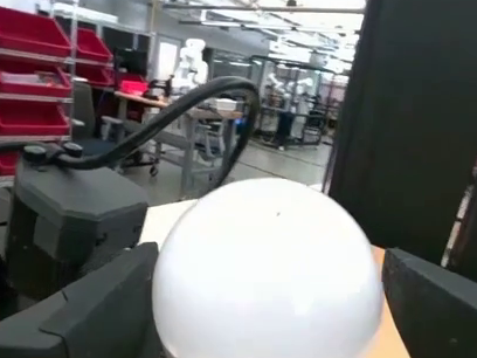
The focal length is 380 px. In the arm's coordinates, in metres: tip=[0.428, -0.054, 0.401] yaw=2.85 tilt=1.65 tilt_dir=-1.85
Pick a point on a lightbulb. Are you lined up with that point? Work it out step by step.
Lightbulb: at (270, 246)
Where the gripper would land, going straight down: (273, 259)
Error right in the picture ≈ -0.004 m
Error up in the picture ≈ -0.021 m, after correcting for the viewing angle (in raw pixels, the point is above the landing spot)
Picture right, in the arm's axes = (cos(yaw), sin(yaw)) = (cos(2.85), sin(2.85)) = (-0.958, 0.287)
Picture up, in the arm's axes = (-sin(yaw), cos(yaw)) = (-0.287, -0.958)
Move = error right × picture right + error up × picture up = -0.004 × (-0.958, 0.287) + (-0.021) × (-0.287, -0.958) = (0.010, 0.019) m
Target = tip + move = (0.428, -0.054) + (0.010, 0.019) = (0.438, -0.035) m
Distance to move = √(0.010² + 0.019²) = 0.021 m
Lined up (within 0.02 m)? 0.021 ≥ 0.02, so no
